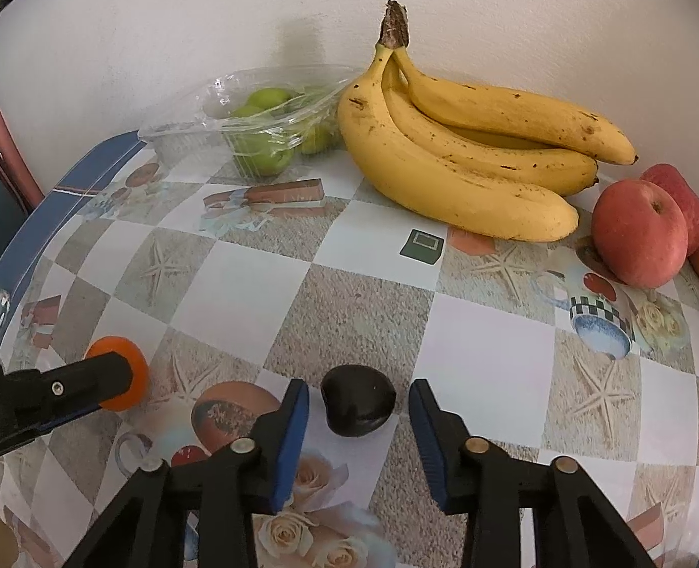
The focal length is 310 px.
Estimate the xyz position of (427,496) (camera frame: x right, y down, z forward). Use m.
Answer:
(0.031, 0.083, 0.099)

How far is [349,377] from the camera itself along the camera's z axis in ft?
0.360

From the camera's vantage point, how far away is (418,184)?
166 mm

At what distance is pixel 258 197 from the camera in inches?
8.32

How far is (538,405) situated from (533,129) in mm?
171

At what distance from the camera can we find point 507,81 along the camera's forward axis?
20.3 cm

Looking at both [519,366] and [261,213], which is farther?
[261,213]

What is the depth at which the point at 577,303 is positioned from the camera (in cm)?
14.0

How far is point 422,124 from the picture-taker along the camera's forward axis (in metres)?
0.187

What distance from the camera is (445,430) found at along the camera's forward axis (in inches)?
3.27

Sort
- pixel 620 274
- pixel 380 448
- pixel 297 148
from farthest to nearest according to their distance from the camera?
pixel 297 148, pixel 620 274, pixel 380 448

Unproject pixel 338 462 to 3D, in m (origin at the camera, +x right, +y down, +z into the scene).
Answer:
(-0.005, 0.072, 0.111)

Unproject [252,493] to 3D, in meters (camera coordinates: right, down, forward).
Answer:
(-0.024, 0.049, 0.059)

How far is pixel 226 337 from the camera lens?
0.148 metres

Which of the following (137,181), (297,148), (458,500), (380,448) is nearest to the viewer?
(458,500)

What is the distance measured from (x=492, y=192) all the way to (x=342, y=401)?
131mm

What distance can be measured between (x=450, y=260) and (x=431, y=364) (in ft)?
0.199

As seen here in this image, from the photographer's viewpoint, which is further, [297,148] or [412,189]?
[297,148]

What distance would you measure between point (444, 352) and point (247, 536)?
110 millimetres

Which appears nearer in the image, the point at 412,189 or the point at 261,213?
the point at 412,189

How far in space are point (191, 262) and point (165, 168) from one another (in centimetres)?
16.9

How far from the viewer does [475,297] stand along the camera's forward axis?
0.147 meters

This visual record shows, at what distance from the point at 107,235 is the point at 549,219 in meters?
0.329
